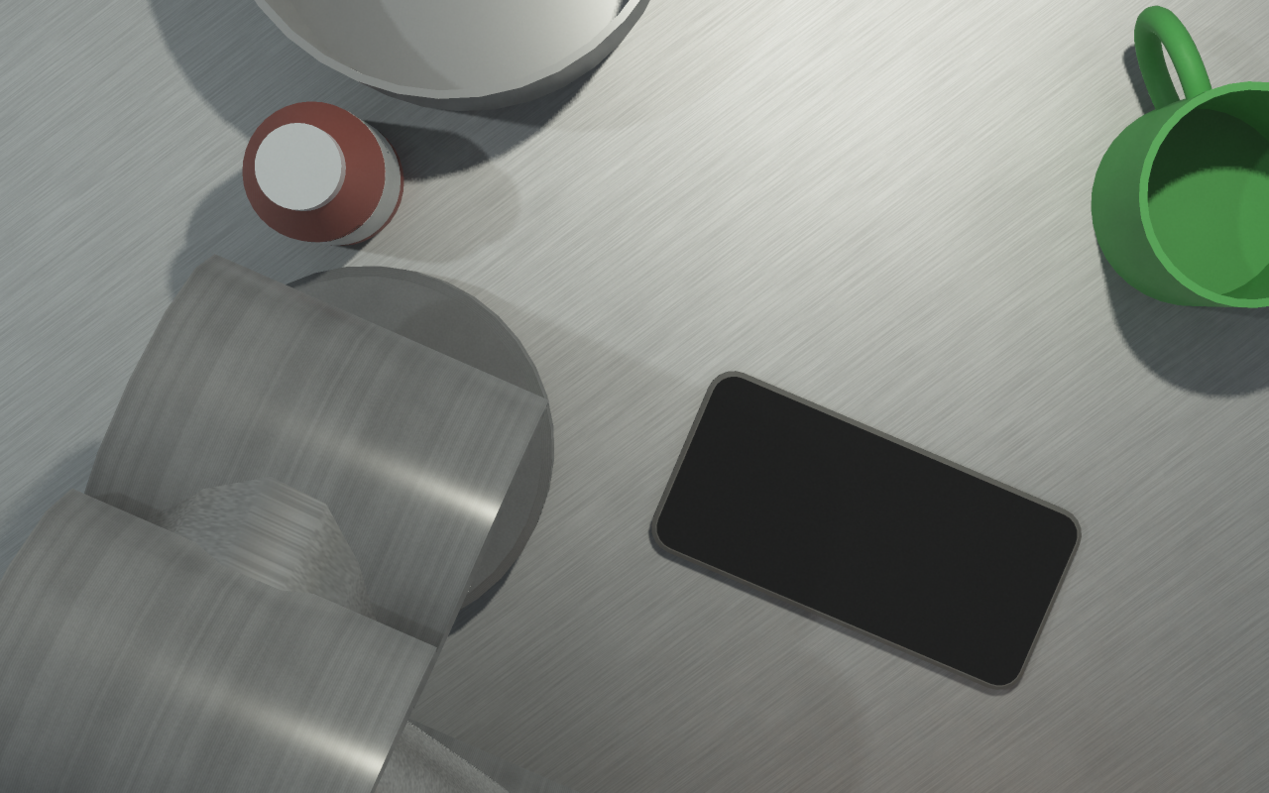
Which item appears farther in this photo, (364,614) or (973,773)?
(973,773)

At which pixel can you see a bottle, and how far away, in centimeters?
[322, 174], 84.6 centimeters

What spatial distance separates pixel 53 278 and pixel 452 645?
215mm

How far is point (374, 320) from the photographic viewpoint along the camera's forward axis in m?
0.933

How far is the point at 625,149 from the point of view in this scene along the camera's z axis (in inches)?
37.98

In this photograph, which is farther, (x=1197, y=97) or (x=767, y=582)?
(x=767, y=582)

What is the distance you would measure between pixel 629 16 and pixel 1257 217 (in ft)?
0.884

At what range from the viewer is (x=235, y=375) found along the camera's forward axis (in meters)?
0.739

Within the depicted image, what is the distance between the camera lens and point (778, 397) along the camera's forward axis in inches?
37.82

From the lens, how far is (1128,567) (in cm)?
97.2

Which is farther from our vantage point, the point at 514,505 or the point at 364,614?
the point at 514,505

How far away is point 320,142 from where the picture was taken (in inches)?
33.28

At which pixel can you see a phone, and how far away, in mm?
[865,530], 963 mm

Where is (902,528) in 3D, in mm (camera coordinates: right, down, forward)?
(105, 52, 963)

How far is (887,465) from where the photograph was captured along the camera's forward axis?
962 mm

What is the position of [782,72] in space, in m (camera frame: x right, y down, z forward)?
(0.058, -0.127, 0.963)

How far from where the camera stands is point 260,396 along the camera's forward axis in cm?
73.8

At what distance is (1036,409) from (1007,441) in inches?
0.67

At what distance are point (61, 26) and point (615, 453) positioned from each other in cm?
27.5
